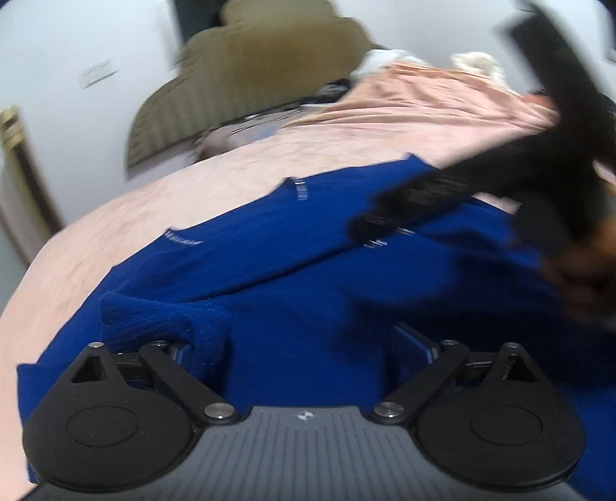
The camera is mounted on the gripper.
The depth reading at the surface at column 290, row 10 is 124.0 cm.
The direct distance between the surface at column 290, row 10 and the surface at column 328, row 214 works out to 171.2 cm.
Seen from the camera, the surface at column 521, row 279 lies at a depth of 16.3 cm.
